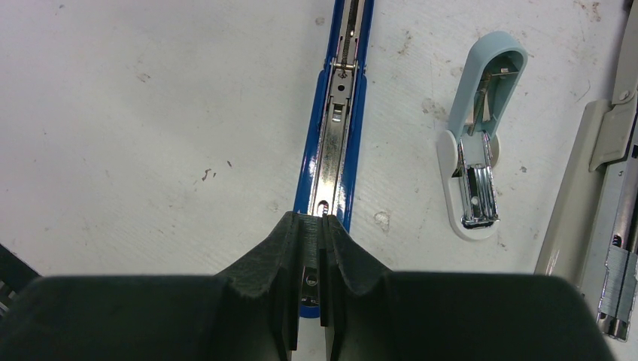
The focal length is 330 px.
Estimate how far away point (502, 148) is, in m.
0.21
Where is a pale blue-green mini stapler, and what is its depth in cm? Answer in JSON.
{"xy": [468, 150], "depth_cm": 18.7}
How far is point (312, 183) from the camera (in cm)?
17.7
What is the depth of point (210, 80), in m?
0.22
